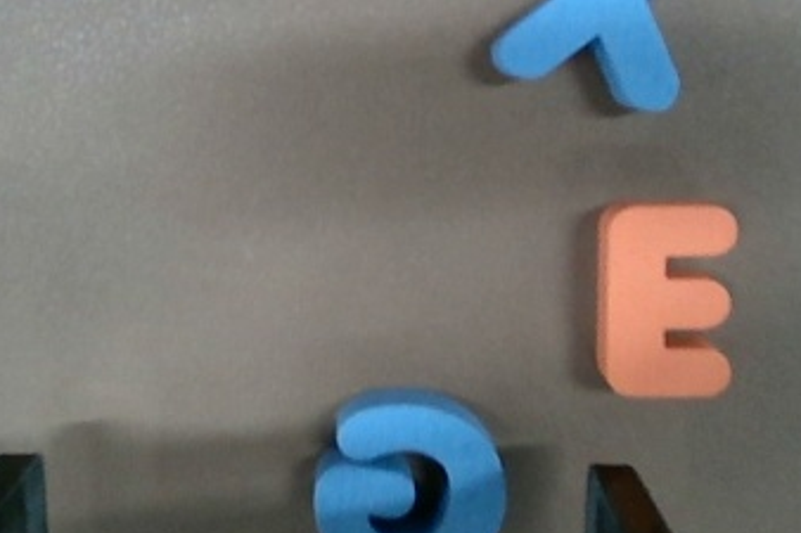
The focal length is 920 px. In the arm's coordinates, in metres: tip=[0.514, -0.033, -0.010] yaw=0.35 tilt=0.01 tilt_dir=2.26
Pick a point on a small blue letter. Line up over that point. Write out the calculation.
Small blue letter: pixel (406, 529)
Spot straight below the gripper: (317, 506)
Offset right in the picture ~ 0.017 m
Offset up in the picture ~ -0.001 m
Picture right, in the arm's axes = (cos(yaw), sin(yaw)) = (cos(0.35), sin(0.35)) = (0.939, 0.343)
Picture up, in the arm's axes = (-sin(yaw), cos(yaw)) = (-0.343, 0.939)
Move = offset right * picture right + offset up * picture up = 0.017 * (0.939, 0.343) + (-0.001) * (-0.343, 0.939) = (0.016, 0.005) m
Goal = tip + move = (0.514, -0.033) + (0.016, 0.005) = (0.530, -0.028) m
Length of the move = sqrt(0.016**2 + 0.005**2) = 0.017 m
Lined up before the move (within 0.02 m)? 0.017 < 0.02, so yes
